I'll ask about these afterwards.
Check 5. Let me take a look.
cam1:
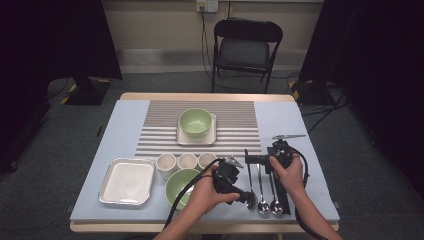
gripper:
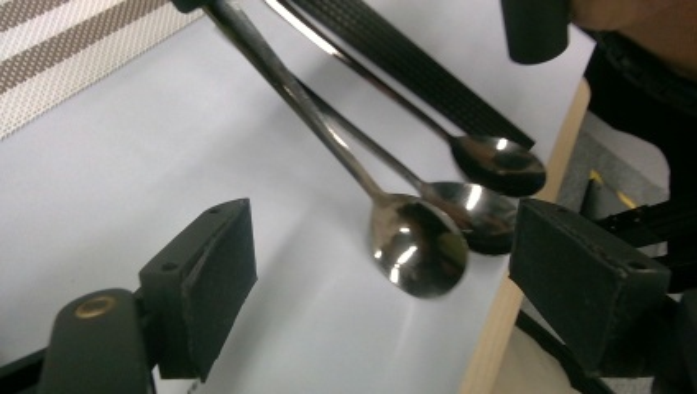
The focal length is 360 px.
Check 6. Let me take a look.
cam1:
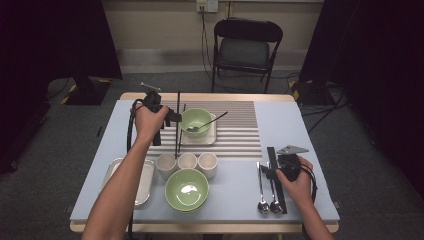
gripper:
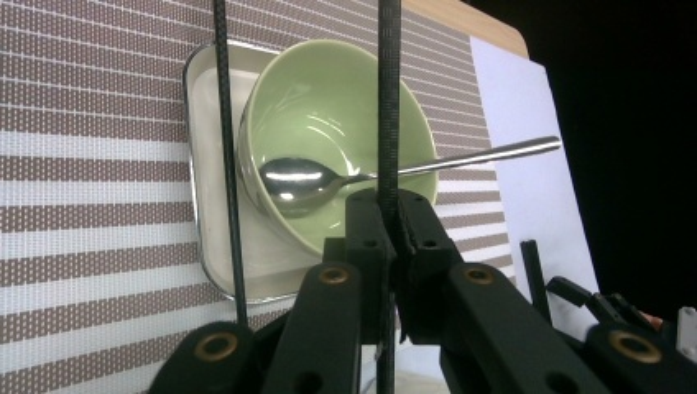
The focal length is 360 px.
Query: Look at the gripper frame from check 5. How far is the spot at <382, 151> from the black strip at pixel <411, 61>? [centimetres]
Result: 6.8 centimetres
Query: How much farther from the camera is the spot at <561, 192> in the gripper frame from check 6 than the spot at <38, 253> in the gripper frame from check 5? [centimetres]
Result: 35.8 centimetres
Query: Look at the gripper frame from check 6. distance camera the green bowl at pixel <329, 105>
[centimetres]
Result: 23.1 centimetres
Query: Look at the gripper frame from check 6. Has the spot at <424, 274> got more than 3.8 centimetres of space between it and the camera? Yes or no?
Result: Yes
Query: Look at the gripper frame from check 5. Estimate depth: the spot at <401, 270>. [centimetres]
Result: 15.2 centimetres
